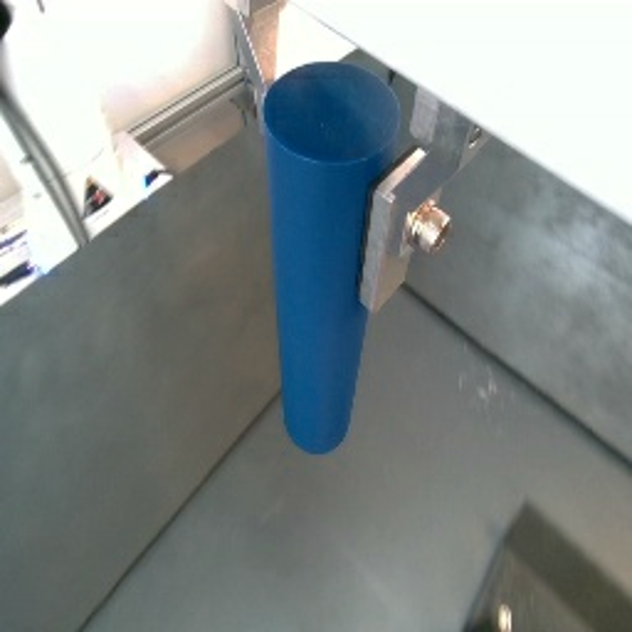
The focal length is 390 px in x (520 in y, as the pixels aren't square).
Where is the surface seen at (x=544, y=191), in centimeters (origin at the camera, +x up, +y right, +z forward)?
(11.1, 27.2, 44.2)

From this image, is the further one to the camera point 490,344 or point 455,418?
point 490,344

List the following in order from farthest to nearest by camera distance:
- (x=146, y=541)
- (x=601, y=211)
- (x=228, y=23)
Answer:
(x=228, y=23) → (x=601, y=211) → (x=146, y=541)

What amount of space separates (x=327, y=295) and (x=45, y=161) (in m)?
0.396

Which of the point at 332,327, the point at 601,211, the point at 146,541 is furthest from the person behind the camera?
the point at 601,211

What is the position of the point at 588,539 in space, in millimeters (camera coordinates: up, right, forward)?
(-161, 272, 372)

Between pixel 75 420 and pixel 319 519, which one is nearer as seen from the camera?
pixel 75 420

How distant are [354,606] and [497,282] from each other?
31.6 cm

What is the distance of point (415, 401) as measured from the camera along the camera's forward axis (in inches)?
17.59

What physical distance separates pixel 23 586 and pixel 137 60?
688mm

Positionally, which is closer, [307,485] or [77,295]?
[77,295]

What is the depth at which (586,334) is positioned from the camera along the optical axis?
418 mm

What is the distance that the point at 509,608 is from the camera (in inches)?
13.34

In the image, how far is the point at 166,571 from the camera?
36.4 centimetres

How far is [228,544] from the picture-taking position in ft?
1.230

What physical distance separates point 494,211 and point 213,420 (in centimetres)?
37.7

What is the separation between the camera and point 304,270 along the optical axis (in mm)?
137

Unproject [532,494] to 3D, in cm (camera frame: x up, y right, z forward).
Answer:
(-13.6, 23.0, 39.3)

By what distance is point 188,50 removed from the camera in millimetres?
802

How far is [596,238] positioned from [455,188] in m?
0.158

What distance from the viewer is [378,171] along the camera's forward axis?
0.114 meters

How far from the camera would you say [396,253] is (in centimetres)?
12.6

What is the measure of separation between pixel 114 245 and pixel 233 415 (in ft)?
0.570
